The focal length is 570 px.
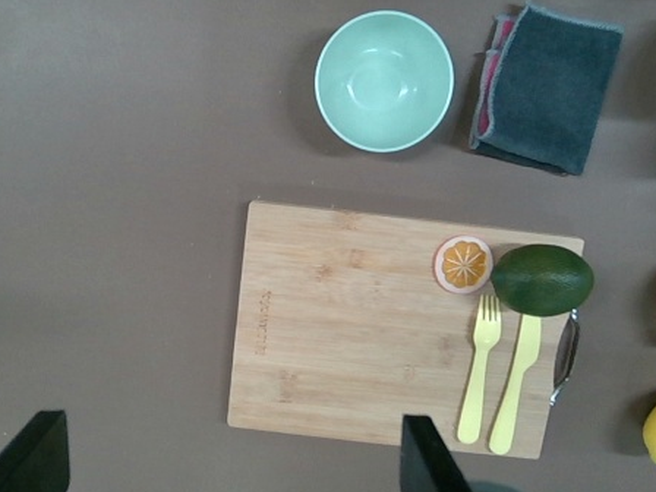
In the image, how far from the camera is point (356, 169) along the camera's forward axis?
55.8 centimetres

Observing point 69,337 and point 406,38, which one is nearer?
point 406,38

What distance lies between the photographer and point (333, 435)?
23.68 inches

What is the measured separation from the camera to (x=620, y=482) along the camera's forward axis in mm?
645

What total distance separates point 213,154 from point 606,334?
441 mm

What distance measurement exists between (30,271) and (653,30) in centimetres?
65.5

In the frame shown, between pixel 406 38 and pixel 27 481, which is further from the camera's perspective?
pixel 406 38

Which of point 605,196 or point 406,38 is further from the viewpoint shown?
point 605,196

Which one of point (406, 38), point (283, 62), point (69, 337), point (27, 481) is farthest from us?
point (69, 337)

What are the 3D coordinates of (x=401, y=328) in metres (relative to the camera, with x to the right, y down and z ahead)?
(0.072, 0.082, 0.580)

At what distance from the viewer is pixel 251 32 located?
52.6 cm

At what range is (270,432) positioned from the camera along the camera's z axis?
2.004 feet

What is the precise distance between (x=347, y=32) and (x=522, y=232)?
25.6 centimetres

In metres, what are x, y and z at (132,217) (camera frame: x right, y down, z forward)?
(-0.197, -0.029, 0.555)

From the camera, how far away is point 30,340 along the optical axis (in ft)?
1.884

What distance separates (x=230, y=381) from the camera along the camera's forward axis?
0.596 m

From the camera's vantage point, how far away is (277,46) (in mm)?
530

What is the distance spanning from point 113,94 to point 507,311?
17.38 inches

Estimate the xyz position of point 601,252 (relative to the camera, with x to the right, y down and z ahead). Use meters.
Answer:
(0.271, 0.006, 0.591)

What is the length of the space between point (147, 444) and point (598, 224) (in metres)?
0.520

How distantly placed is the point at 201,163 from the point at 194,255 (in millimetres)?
94

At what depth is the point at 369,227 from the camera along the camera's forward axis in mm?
557

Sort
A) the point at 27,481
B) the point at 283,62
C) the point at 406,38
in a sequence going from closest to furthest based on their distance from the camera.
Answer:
the point at 27,481 < the point at 406,38 < the point at 283,62
